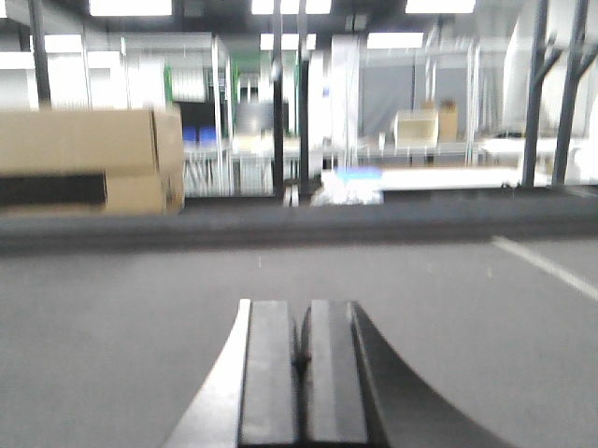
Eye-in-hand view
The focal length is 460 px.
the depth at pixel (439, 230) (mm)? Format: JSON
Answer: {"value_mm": 982}
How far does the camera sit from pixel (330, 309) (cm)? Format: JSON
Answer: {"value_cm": 10.7}
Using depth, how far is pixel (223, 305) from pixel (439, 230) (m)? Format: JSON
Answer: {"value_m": 0.526}
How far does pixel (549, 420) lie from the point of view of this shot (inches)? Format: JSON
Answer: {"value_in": 15.3}
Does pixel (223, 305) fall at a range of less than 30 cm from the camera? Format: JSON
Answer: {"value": false}
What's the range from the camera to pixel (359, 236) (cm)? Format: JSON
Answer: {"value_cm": 98.7}
